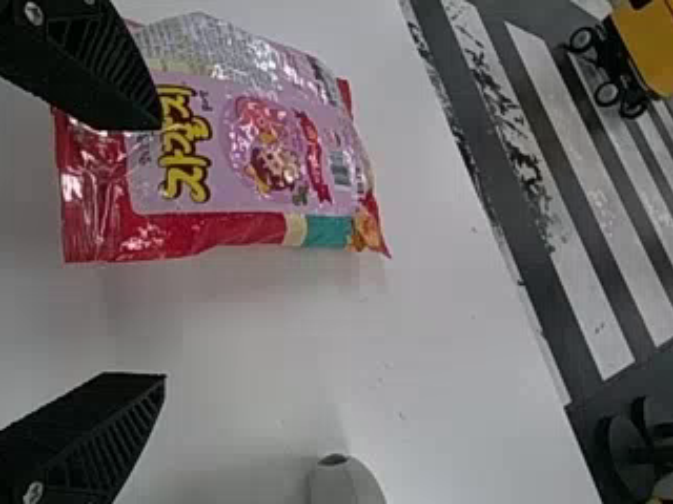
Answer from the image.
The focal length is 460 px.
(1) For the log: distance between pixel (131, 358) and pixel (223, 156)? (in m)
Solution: Approximately 0.119 m.
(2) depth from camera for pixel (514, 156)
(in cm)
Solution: It's roughly 235.3 cm from the lens.
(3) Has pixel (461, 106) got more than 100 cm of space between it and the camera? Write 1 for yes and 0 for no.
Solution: 1
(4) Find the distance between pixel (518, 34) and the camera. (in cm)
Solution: Roughly 310.8 cm.
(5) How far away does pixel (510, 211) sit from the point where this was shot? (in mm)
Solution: Close to 2123 mm.
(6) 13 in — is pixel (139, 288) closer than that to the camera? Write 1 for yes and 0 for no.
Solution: 1
